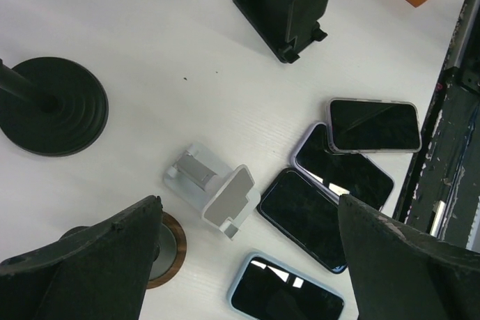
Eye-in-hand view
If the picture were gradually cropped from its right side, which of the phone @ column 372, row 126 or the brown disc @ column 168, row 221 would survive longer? the brown disc
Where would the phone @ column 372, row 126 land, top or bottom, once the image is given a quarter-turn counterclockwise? top
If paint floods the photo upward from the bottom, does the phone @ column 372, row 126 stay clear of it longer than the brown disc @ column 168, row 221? yes
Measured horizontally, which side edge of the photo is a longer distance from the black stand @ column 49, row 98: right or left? right
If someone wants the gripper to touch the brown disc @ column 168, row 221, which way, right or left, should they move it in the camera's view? left
